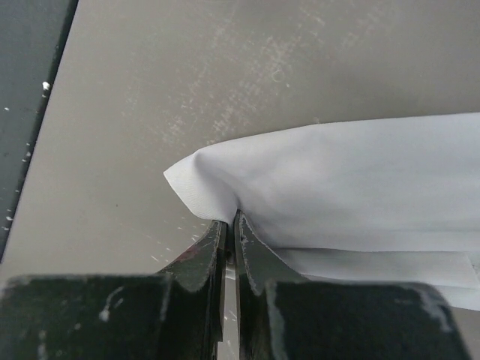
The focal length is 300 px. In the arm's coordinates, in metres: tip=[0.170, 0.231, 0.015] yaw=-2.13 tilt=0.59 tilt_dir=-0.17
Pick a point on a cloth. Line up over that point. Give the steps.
Cloth: pixel (369, 199)
Going straight down, the gripper lands at: (236, 216)
Error right in the image ~ 0.063 m
Error up in the image ~ 0.018 m
Image right, in the arm's axes = (cos(yaw), sin(yaw)) = (cos(-2.13), sin(-2.13)) = (-0.531, -0.848)
Image up, in the arm's axes = (-sin(yaw), cos(yaw)) = (0.848, -0.531)
Move = error right * image right + error up * image up = 0.063 * (-0.531, -0.848) + 0.018 * (0.848, -0.531) = (-0.018, -0.063) m
Goal = tip + move = (0.170, 0.231) + (-0.018, -0.063) = (0.152, 0.168) m
Distance to move = sqrt((-0.018)**2 + (-0.063)**2) = 0.066 m
Lined up already (within 0.02 m)? 0.066 >= 0.02, so no
